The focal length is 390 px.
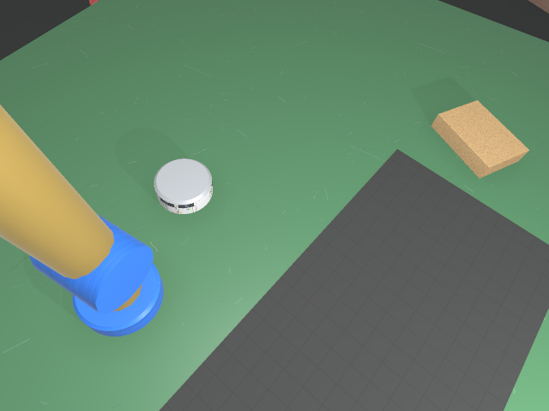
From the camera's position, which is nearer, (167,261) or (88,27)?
(167,261)

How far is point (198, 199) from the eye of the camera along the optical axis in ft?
1.849

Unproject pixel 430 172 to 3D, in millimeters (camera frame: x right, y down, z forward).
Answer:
(269, -57, 670)

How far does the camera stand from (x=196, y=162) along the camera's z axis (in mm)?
595

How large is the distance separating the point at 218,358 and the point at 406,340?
0.246 meters

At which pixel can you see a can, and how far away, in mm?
(184, 186), 570 mm

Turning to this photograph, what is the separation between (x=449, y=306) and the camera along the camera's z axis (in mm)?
542

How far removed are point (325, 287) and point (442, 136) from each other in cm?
38.1

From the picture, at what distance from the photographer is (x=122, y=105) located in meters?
0.691

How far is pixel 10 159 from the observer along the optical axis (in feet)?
0.740

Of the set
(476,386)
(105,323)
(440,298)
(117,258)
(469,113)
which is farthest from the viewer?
(469,113)

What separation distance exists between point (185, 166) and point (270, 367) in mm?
311

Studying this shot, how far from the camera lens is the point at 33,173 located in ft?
0.813

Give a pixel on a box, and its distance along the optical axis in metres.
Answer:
(479, 138), 0.679 metres

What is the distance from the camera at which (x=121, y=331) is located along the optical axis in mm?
467

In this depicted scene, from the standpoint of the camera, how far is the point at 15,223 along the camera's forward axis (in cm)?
25.8

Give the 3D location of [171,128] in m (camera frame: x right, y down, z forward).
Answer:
(-0.180, -0.135, 0.673)

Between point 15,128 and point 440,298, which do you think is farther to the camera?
point 440,298

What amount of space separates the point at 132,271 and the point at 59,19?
236.3cm
